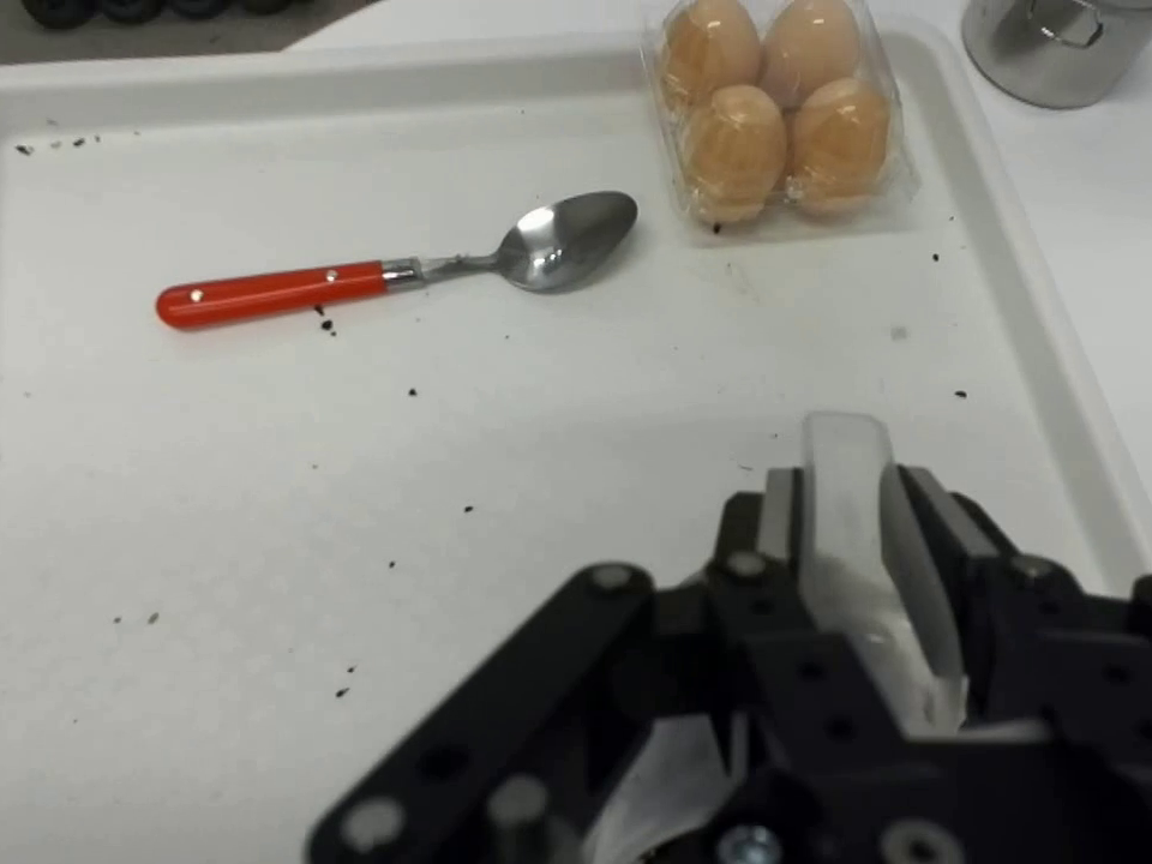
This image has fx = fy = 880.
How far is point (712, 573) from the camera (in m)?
0.129
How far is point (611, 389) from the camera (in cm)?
36.0
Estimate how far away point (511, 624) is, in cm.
32.1
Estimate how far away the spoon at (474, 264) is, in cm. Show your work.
True size ≈ 18.2 cm
Edge pixels: (183, 330), (632, 229)
Size in pixels = √((632 - 183)² + (330 - 229)²) = 460 px
Distance from the camera = focal length · true size / size in pixels = 880 · 18.2 / 460 = 34.8 cm
